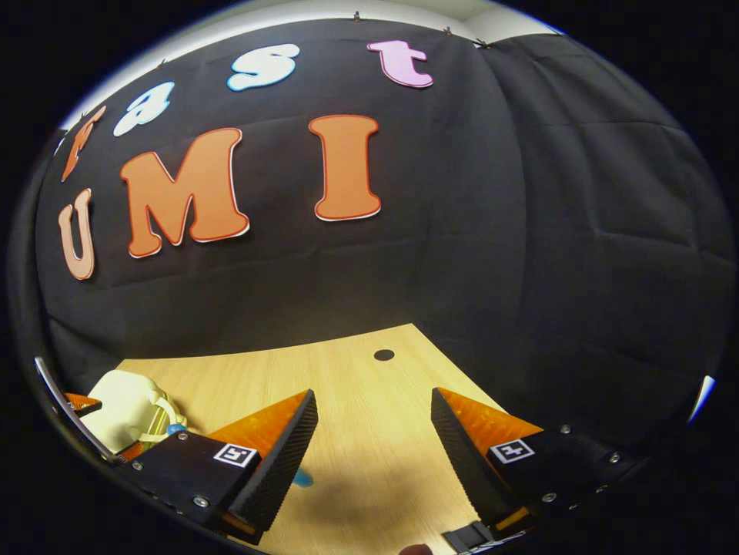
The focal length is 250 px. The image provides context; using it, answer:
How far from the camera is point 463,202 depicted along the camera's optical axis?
66.0cm

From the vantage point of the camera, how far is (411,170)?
0.587 metres

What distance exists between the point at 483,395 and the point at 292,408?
0.446m

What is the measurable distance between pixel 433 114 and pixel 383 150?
21.9 cm

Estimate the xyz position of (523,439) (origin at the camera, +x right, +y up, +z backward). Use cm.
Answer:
(6.2, -7.2, -6.3)

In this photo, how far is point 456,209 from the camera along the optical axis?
0.661m

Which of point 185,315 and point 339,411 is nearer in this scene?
point 339,411

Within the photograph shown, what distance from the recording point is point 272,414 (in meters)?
0.108

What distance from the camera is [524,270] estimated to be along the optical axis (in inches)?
23.90

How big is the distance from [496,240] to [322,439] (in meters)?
0.703

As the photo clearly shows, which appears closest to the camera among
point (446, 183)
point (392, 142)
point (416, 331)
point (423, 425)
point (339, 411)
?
point (423, 425)

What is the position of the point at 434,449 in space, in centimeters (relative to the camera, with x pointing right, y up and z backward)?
(10.8, -31.7, -30.2)

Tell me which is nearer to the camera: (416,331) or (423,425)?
(423,425)

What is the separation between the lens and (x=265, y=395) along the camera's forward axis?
47.0cm

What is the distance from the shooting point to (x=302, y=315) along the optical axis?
0.651 m

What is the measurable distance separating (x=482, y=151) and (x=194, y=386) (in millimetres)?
1090

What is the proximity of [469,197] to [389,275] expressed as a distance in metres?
0.356

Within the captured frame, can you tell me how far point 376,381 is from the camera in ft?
1.658

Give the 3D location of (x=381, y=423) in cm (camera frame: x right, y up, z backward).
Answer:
(2.3, -30.1, -38.0)

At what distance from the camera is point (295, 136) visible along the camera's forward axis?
47.4cm

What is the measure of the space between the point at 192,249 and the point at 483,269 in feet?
2.715

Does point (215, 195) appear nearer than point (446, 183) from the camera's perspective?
Yes

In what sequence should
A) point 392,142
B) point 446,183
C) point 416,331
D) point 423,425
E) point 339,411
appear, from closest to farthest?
point 423,425 → point 339,411 → point 392,142 → point 446,183 → point 416,331
